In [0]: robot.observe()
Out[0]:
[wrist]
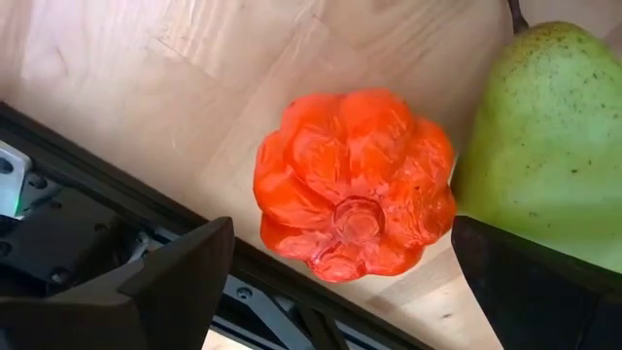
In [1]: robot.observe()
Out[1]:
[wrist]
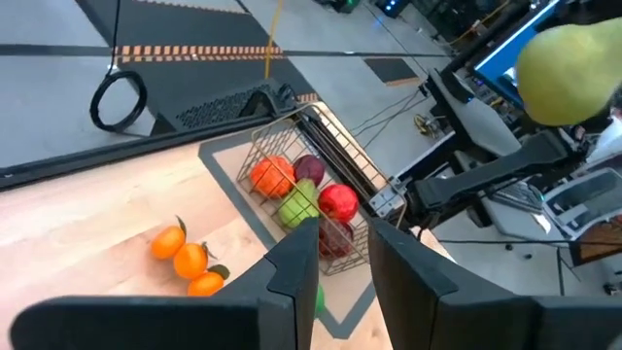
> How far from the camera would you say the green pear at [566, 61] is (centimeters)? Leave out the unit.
22.7
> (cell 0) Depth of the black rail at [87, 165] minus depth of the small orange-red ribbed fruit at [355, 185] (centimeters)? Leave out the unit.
6.7
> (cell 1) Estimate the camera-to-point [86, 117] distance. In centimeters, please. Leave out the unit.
139.8
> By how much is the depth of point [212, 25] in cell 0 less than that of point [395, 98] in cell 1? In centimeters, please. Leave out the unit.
360.5
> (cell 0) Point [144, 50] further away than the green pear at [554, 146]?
yes
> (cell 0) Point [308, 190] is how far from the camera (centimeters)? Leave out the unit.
9.7
